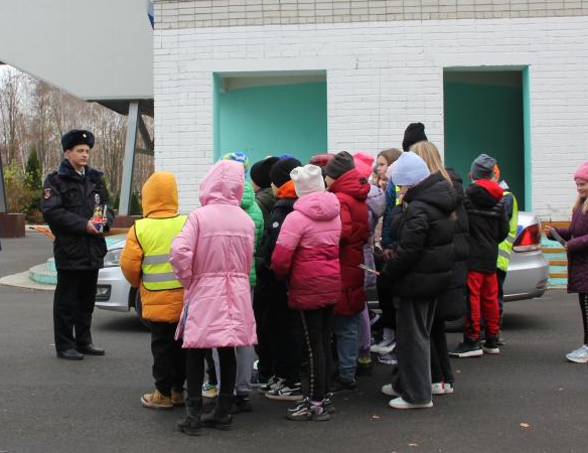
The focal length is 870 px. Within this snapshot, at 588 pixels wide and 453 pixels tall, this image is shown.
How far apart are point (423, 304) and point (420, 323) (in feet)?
0.43

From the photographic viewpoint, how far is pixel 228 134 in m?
14.9

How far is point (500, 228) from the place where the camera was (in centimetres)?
762

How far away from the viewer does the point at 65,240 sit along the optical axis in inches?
295

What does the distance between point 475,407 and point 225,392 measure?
68.4 inches

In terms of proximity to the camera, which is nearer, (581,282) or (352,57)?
(581,282)

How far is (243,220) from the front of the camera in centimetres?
542

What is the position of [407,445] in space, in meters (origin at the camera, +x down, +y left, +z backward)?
(1.28, -0.67, -5.15)

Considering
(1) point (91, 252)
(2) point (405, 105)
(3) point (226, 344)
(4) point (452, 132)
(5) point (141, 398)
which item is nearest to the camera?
(3) point (226, 344)

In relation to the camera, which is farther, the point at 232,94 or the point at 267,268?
the point at 232,94

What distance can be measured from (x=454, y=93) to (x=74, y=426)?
12197 millimetres

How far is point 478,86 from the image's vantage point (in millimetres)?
16312

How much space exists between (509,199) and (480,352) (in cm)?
139

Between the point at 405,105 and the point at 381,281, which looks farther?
the point at 405,105

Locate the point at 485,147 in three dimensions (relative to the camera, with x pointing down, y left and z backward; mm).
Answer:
(-1522, -3694, -16574)

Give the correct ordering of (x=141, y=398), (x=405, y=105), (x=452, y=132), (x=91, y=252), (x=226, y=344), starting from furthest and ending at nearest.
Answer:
(x=452, y=132)
(x=405, y=105)
(x=91, y=252)
(x=141, y=398)
(x=226, y=344)

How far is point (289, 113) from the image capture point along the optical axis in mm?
15333

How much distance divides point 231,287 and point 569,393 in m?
2.67

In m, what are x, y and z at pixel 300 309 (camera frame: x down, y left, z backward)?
(0.54, -0.04, -5.71)

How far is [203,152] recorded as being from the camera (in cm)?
1382

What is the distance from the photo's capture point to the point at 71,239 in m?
7.50

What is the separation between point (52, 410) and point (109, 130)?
49312 mm

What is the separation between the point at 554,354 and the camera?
770 cm
